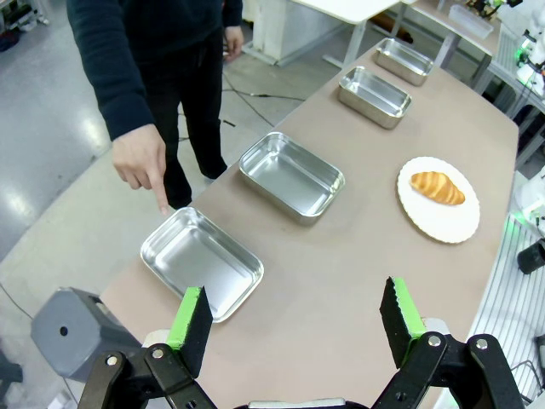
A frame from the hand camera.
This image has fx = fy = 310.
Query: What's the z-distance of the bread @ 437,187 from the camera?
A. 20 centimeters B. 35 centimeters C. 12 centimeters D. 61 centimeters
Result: D.
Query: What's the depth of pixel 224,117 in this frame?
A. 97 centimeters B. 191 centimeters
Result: B.
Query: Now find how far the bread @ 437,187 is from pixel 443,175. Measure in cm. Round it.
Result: 3 centimeters
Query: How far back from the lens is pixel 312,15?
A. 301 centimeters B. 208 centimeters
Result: B.
